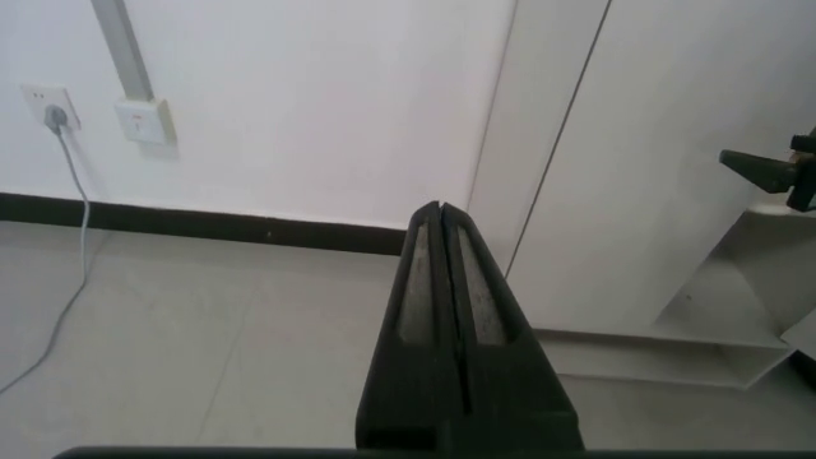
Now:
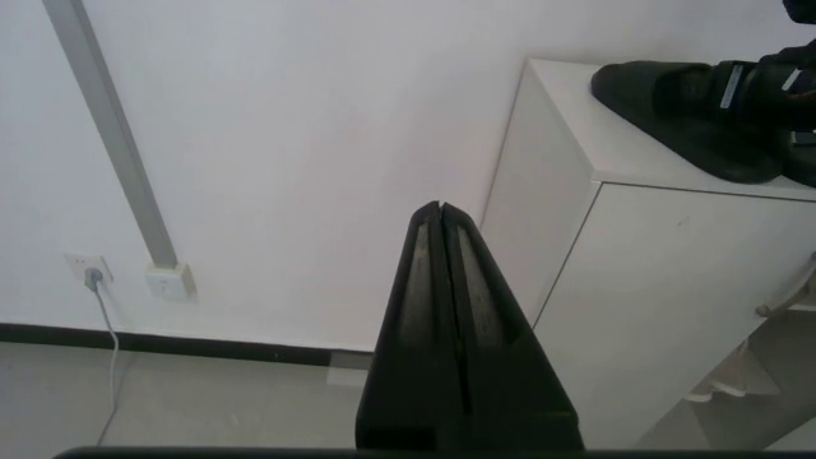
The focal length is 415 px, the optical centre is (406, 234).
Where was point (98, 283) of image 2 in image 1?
[62, 128]
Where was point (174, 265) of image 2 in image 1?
[148, 98]
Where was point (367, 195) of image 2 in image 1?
out of view
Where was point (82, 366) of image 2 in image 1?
[48, 245]
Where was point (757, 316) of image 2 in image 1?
out of view
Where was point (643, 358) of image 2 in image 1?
[722, 83]
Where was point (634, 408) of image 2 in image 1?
[700, 195]
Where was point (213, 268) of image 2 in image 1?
[195, 104]
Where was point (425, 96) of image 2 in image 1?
out of view
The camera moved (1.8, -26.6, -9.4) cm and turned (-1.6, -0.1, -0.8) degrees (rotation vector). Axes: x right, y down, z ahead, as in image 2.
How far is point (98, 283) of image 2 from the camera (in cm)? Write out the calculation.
Match in image 1: (62, 128)
Lens distortion: small
With the camera's turn undone = (62, 128) rotated by (1.6, 0.1, 0.8) degrees = (62, 111)
Shift in y = 111 - 283 = -172 px
Pixels from centre = 111 - 234 = -123 px
Depth = (focal length * move down - pixels from centre * move ahead) / shift = (415 * (-26.6) - (-123) * (-9.4)) / (-172) = (-11039 - 1156.2) / (-172) = -12195.2 / (-172) = 70.9 cm
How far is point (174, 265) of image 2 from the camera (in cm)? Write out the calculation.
Match in image 1: (148, 98)
Lens distortion: small
With the camera's turn undone = (148, 98) rotated by (1.6, 0.1, 0.8) degrees = (149, 82)
Shift in y = 82 - 265 = -183 px
Pixels from centre = 82 - 234 = -152 px
Depth = (focal length * move down - pixels from centre * move ahead) / shift = (415 * (-26.6) - (-152) * (-9.4)) / (-183) = (-11039 - 1428.8) / (-183) = -12467.8 / (-183) = 68.1 cm
